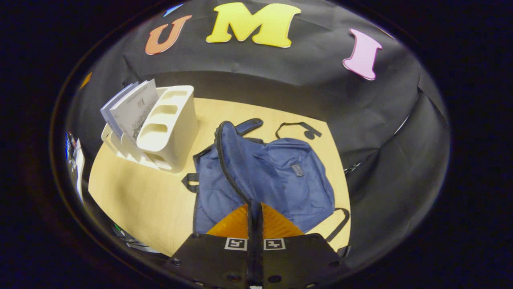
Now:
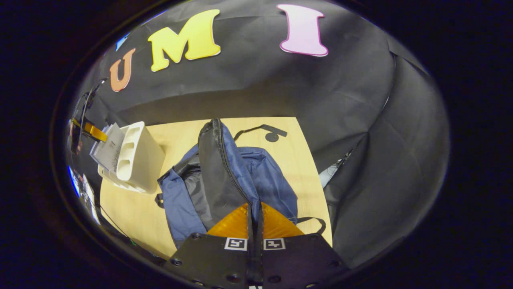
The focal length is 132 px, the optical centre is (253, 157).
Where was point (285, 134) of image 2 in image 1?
[320, 135]
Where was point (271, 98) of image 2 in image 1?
[316, 101]
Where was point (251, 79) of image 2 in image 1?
[307, 80]
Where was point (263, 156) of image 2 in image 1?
[310, 149]
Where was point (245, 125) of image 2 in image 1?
[284, 119]
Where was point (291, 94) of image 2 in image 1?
[333, 102]
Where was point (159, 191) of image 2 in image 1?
[192, 170]
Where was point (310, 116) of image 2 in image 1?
[338, 124]
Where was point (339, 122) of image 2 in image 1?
[361, 135]
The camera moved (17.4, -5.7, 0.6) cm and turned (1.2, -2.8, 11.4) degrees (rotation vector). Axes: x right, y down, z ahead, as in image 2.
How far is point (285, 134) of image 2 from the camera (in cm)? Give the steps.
Match in image 1: (320, 135)
Lens distortion: too large to triangulate
Depth ≈ 53.4 cm
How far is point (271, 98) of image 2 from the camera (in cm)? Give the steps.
Match in image 1: (316, 101)
Lens distortion: too large to triangulate
Depth ≈ 49.5 cm
